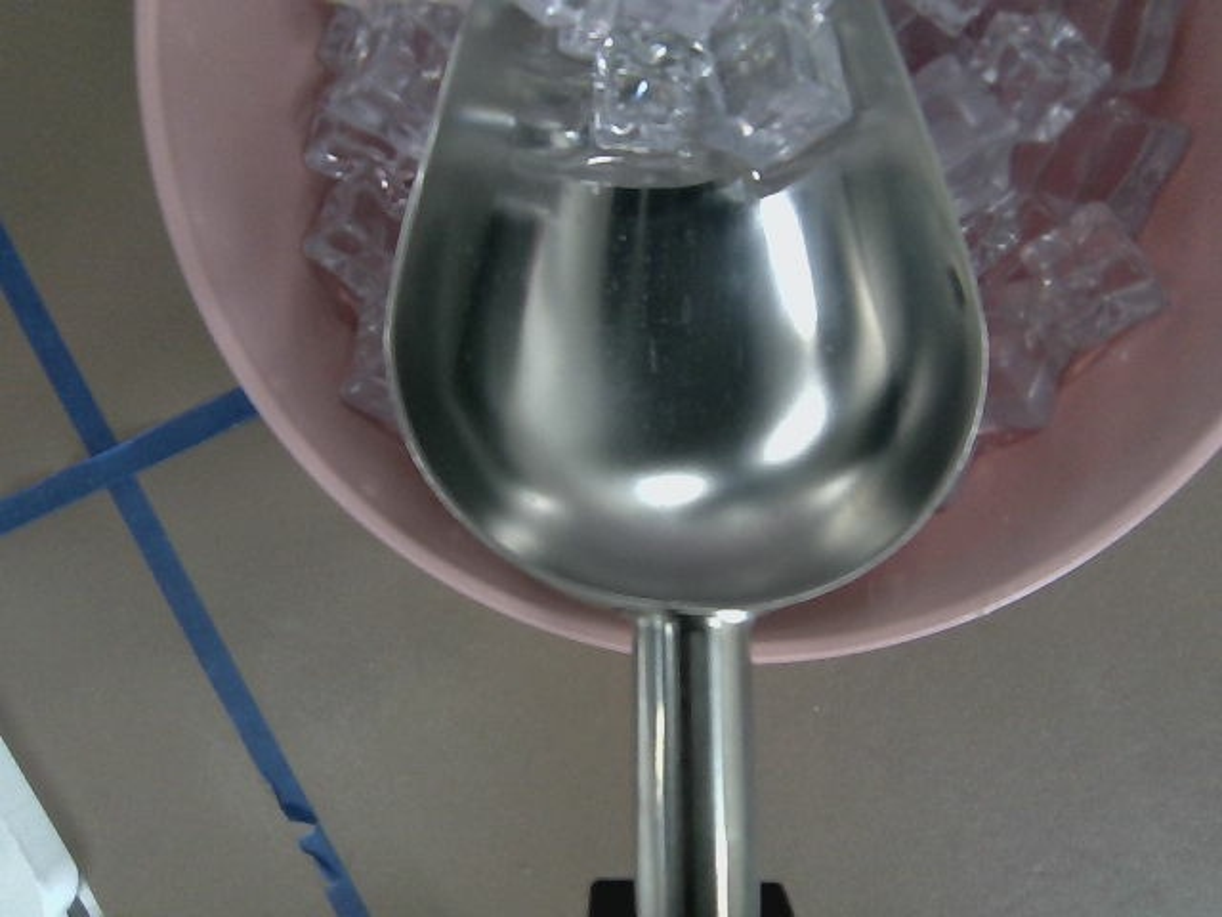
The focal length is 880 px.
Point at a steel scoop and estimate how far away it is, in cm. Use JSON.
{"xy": [688, 363], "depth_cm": 15.3}
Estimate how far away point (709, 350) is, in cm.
15.3
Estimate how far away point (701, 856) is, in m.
0.121
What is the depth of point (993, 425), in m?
0.184
